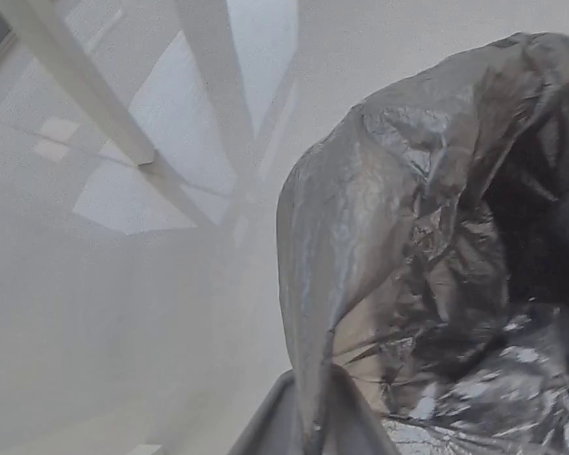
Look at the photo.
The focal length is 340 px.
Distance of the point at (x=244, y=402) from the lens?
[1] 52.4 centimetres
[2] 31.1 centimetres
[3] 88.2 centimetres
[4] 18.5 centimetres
[2]
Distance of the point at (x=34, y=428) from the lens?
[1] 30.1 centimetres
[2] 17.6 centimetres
[1]
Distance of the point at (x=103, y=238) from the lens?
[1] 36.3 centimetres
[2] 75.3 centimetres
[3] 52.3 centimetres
[1]
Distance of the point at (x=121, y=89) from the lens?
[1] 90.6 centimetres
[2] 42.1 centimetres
[2]
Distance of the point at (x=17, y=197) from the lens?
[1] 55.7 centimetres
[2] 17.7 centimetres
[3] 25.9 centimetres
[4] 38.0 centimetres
[4]
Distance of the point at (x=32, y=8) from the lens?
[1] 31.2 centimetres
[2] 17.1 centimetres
[2]
